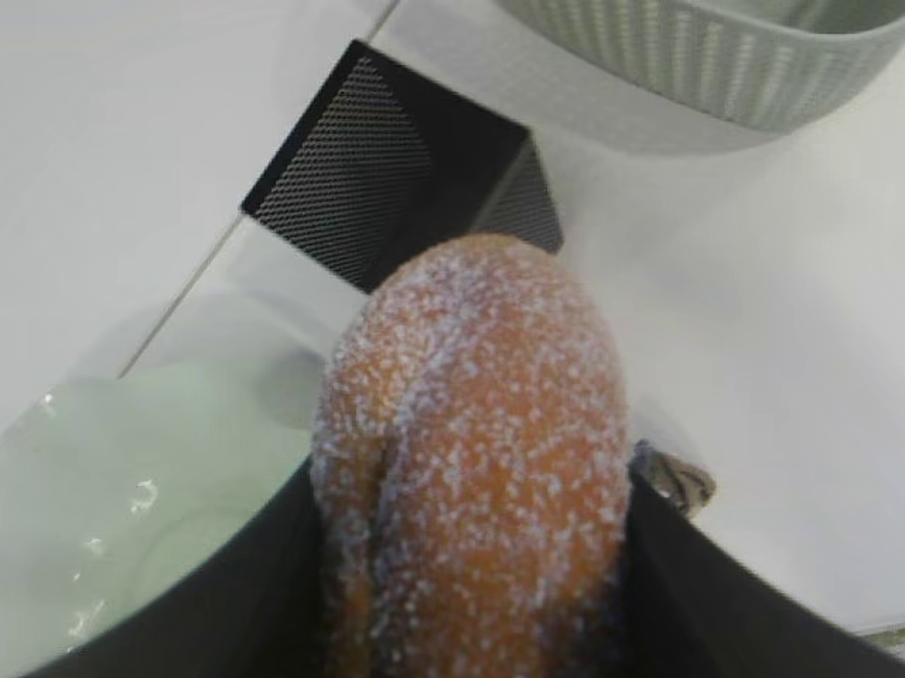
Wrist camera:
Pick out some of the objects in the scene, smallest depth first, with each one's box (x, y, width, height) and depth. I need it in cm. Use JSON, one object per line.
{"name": "light gray ribbed basket", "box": [501, 0, 404, 131], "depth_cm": 23.8}
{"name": "black mesh box", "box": [242, 42, 321, 250], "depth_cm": 26.5}
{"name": "pale green plate", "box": [0, 355, 321, 322], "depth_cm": 32.5}

